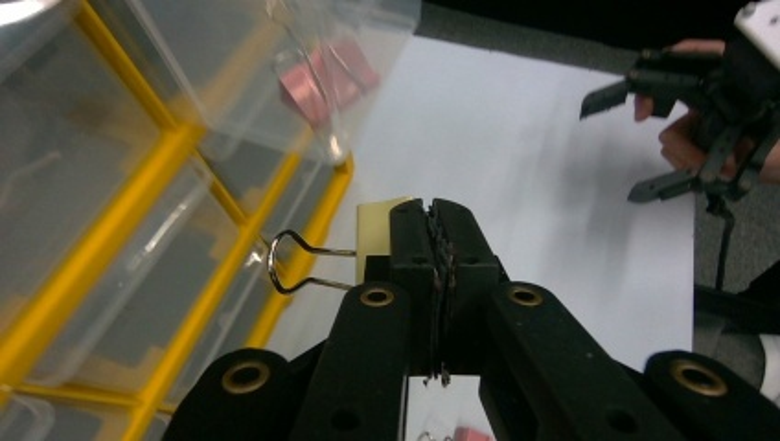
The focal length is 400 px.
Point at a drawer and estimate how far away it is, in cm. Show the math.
Location: (109, 296)
Edge pixels: (108, 271), (135, 292)
Apparent span = sqrt((135 - 108)^2 + (292 - 271)^2) = 34 px
Physical span: about 1.5 cm
Depth = focal length * physical span / apparent span = 400 * 1.5 / 34 = 17.6 cm
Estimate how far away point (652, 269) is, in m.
0.376
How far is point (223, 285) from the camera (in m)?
0.260
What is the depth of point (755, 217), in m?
1.121
